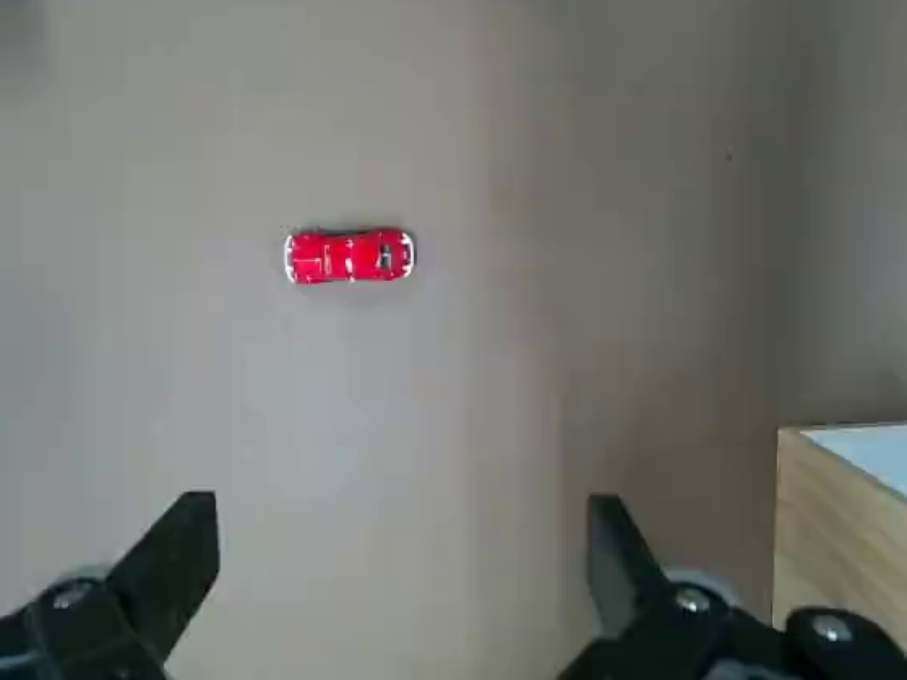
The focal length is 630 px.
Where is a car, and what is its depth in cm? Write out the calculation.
Pixel: (348, 258)
Edges: (284, 257), (414, 254)
Apparent span = √((414 - 284)² + (257 - 254)²) = 130 px
Real span ≈ 11.8 cm
Depth = focal length · real span / apparent span = 630 · 11.8 / 130 = 57.2 cm
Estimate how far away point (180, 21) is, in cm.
56.1
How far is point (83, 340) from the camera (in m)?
0.598
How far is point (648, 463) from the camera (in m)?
0.619
